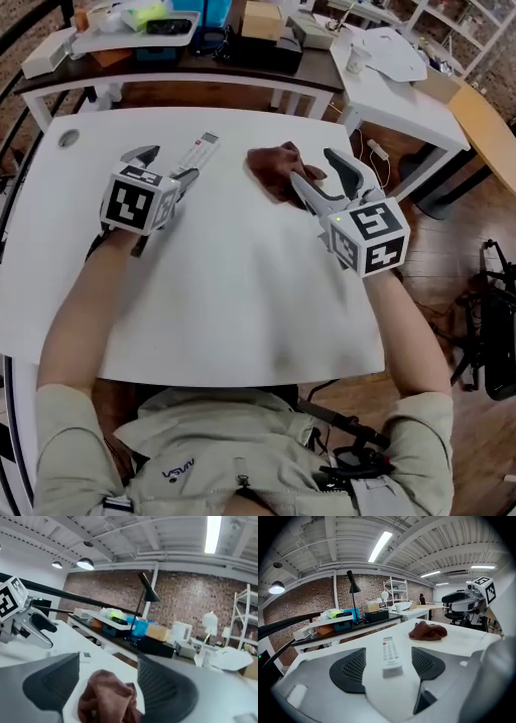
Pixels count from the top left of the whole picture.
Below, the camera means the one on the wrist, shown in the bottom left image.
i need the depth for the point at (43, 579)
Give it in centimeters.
394.6 cm
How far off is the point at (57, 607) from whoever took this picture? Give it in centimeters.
543.0 cm
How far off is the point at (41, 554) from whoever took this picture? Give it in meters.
3.327 m
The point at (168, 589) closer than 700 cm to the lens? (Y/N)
Y
